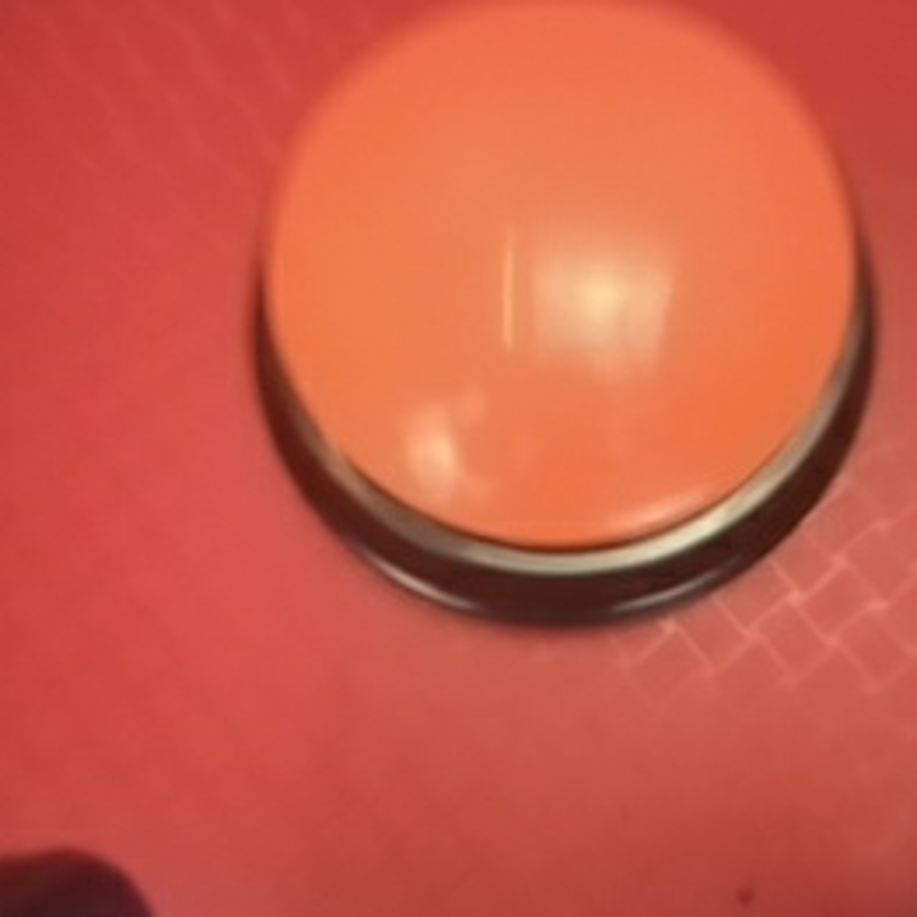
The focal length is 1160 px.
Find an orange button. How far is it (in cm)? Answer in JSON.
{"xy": [561, 267], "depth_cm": 13.8}
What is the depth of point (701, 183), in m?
0.14
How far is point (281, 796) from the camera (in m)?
0.16
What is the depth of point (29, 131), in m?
0.17
